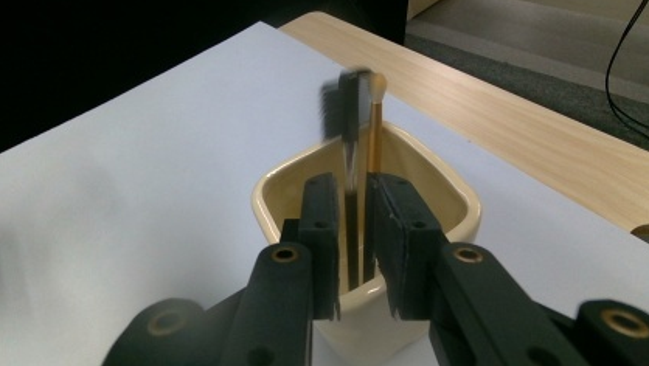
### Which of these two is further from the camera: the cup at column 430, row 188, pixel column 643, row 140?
Pixel column 643, row 140 is the farther one.

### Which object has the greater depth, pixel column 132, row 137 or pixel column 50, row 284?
The farther one is pixel column 132, row 137.

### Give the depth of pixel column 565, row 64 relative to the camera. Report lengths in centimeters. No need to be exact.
About 127 cm.

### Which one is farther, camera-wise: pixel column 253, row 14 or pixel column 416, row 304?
It would be pixel column 253, row 14.

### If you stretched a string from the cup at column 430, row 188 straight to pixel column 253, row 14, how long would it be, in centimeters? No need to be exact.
Looks like 81 cm.

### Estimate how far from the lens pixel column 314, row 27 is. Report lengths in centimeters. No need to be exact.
Somewhere near 53 cm.

